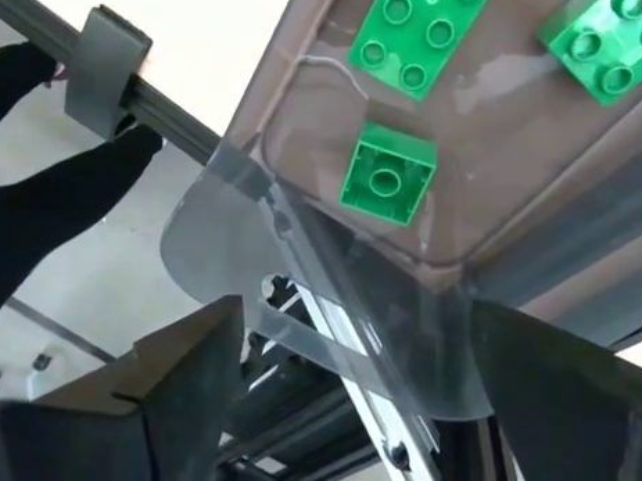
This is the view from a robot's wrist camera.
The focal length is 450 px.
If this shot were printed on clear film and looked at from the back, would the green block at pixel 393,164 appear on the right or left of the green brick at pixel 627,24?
right

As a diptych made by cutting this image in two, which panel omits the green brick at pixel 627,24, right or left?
left

